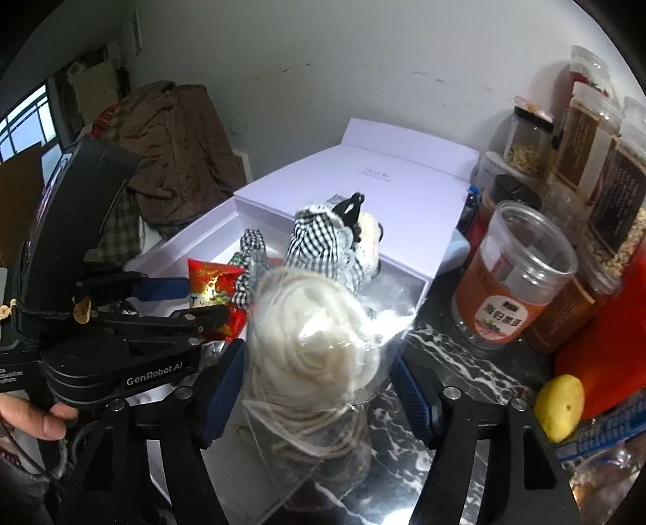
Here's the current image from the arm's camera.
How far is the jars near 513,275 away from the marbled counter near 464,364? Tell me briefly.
Close to 0.092m.
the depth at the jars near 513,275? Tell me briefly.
The depth is 0.135m.
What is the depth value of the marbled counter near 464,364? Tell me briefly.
0.183m.
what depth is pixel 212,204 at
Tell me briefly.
The depth is 0.688m.
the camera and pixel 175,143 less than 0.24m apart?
no
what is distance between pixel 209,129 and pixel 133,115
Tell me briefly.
Roughly 0.249m in a straight line.
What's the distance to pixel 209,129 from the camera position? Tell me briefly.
Around 0.602m.
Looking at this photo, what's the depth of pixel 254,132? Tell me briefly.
It's about 0.620m away.
